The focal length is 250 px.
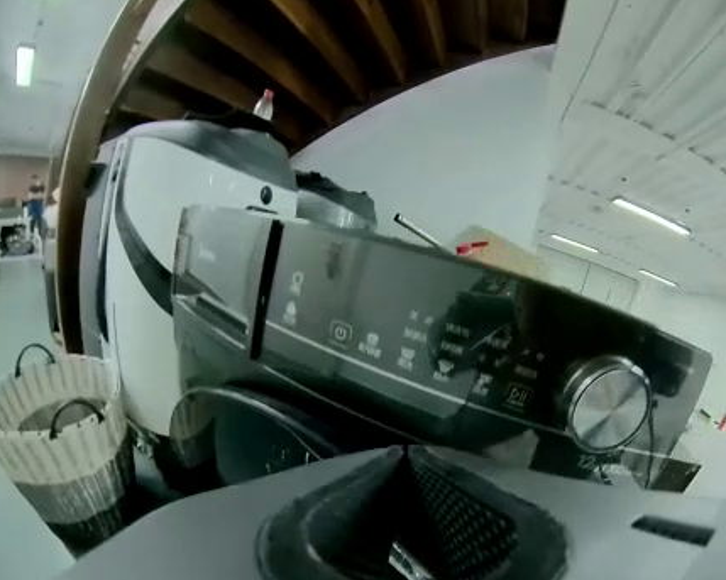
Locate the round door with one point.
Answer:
(239, 432)

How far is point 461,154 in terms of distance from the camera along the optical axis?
1.438 m

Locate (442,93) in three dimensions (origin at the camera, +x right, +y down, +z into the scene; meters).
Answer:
(0.462, -1.282, 1.410)

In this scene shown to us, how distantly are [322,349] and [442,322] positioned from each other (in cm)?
9.8

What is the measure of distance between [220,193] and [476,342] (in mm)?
662

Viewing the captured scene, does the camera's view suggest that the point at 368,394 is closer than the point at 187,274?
Yes

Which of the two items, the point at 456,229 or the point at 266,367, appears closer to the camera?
the point at 266,367

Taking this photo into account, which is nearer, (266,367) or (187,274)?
(266,367)

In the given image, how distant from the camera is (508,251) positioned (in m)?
1.397

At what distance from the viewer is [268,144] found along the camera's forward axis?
681mm

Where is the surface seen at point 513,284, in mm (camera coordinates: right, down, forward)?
(95, -5, 145)

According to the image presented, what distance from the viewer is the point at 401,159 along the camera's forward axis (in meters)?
1.576

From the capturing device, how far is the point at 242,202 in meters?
0.643

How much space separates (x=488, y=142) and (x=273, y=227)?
165.8cm

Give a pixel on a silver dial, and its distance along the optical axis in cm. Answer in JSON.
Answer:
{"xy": [608, 401], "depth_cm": 10.5}

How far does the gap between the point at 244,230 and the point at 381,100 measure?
1.811m

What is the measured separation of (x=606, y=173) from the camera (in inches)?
88.09

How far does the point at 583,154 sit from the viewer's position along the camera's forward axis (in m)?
2.180

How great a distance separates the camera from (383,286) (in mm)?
180
